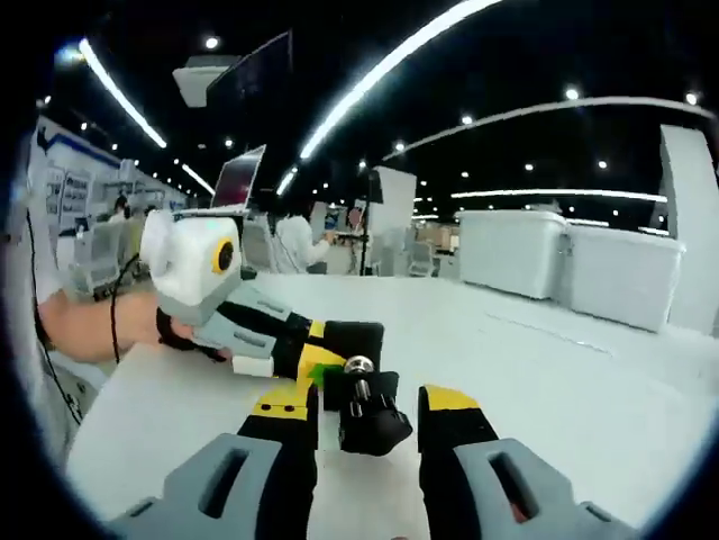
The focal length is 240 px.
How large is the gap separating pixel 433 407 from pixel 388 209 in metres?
4.349

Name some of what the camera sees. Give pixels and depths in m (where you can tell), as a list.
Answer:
- bare forearm [84,323]
- black knob [371,425]: 0.089 m

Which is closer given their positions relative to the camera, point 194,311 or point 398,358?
point 194,311

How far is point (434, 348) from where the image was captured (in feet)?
0.897

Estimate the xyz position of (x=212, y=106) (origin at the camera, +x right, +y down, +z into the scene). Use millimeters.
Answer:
(-753, -785, 730)

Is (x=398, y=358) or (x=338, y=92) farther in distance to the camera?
(x=338, y=92)

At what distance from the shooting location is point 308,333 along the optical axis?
0.187 m

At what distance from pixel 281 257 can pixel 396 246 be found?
8.682 ft

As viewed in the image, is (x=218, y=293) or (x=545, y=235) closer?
(x=218, y=293)

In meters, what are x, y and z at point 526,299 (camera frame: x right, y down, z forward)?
(0.479, 0.088, 0.617)

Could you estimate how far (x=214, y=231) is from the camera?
137mm

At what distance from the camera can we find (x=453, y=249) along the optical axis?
3744 millimetres

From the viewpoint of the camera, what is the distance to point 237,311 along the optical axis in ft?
0.567

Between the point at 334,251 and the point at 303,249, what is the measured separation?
19.82 inches

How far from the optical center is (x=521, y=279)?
2.124 ft

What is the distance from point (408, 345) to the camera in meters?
0.277

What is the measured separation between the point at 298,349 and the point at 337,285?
438mm

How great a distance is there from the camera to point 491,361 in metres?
0.234
